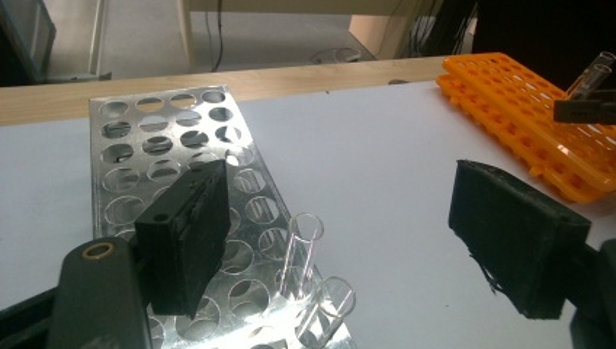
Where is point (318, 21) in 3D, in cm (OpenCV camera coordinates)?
(7.9, -111.2, 227.5)

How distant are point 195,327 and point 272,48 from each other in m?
1.938

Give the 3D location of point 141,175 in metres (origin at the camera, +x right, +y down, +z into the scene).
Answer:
(-0.100, 0.000, 0.188)

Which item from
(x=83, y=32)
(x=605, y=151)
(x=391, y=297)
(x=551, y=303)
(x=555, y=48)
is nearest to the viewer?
(x=551, y=303)

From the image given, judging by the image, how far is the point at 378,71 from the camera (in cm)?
51.7

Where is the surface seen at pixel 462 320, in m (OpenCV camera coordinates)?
(0.116, 0.109, 0.234)

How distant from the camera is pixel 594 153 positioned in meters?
0.325

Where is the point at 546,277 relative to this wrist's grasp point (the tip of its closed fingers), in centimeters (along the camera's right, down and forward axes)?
(4.3, 1.5, -4.5)

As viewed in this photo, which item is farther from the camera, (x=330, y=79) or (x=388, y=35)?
(x=388, y=35)

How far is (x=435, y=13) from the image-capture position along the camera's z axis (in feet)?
5.383

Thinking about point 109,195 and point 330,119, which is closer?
point 109,195

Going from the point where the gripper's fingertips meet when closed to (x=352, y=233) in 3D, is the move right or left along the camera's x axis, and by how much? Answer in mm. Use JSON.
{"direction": "right", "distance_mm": 29}

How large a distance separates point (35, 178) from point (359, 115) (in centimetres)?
32.8

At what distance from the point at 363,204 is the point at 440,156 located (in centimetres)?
12.9

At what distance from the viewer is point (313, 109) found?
38.4 cm

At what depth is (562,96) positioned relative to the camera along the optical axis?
400 millimetres

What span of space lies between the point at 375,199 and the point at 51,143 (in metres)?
0.306

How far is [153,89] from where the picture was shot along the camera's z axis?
397 mm

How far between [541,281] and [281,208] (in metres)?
0.137

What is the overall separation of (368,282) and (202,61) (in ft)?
5.079

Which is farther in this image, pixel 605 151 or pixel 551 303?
pixel 605 151

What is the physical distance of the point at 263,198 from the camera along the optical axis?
0.190m

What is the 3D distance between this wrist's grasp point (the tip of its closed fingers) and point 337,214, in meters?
0.172

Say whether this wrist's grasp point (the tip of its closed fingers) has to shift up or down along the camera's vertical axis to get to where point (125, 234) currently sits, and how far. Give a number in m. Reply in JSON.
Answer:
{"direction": "down", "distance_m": 0.023}

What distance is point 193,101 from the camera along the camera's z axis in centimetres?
25.6

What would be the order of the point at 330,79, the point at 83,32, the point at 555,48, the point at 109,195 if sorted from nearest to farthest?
the point at 109,195 < the point at 330,79 < the point at 555,48 < the point at 83,32

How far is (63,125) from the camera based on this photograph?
12.05 inches
